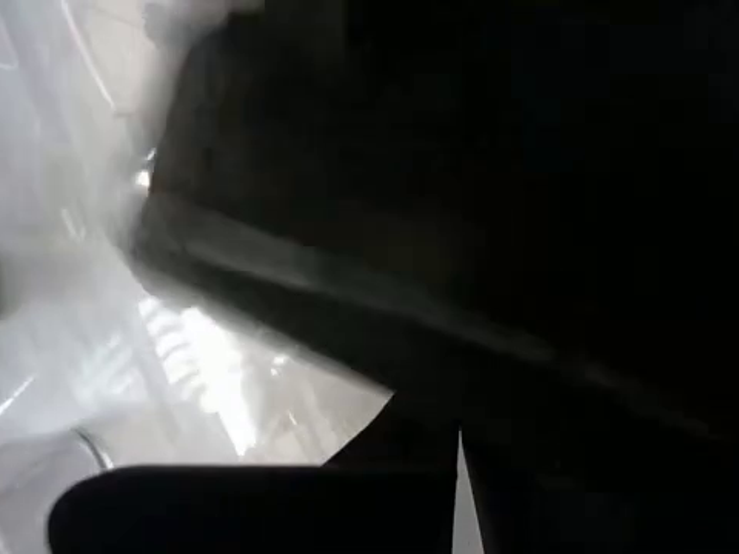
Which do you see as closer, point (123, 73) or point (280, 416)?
point (280, 416)

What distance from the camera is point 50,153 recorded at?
235 mm

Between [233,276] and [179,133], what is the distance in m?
0.056

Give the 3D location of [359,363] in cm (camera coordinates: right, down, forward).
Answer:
(-0.3, 2.6, 14.7)

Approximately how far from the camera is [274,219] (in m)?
0.164

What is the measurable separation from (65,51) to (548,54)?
0.665 feet

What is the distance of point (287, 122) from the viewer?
0.158 m

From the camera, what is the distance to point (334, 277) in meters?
0.152

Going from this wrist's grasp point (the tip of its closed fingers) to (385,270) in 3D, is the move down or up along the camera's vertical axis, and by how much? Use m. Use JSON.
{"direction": "up", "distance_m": 0.022}

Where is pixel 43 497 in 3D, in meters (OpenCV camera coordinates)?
(-0.173, 0.118, 0.280)

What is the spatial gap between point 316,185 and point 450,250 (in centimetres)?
4.9

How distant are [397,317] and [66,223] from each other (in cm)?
17.3

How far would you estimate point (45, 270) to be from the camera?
0.249m

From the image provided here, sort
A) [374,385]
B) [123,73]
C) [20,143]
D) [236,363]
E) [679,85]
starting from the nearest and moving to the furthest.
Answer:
1. [679,85]
2. [374,385]
3. [236,363]
4. [123,73]
5. [20,143]

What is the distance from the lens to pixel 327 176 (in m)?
0.151

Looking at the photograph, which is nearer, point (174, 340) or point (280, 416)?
point (280, 416)

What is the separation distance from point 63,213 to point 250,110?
120mm

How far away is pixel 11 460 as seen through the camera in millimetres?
301

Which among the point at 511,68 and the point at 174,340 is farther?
the point at 174,340

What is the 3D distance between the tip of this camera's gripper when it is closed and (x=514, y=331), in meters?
0.020

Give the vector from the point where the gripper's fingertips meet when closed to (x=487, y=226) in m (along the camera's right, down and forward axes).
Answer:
(0.009, -0.032, 0.014)

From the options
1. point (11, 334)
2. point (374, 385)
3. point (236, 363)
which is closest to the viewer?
point (374, 385)

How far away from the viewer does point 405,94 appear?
13.3cm

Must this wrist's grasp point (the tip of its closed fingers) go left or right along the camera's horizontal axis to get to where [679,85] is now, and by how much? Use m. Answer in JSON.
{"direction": "right", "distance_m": 0.041}

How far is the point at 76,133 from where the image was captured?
0.722ft

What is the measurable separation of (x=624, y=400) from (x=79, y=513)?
102 mm

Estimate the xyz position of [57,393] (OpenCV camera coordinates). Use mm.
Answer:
(-151, 57, 256)
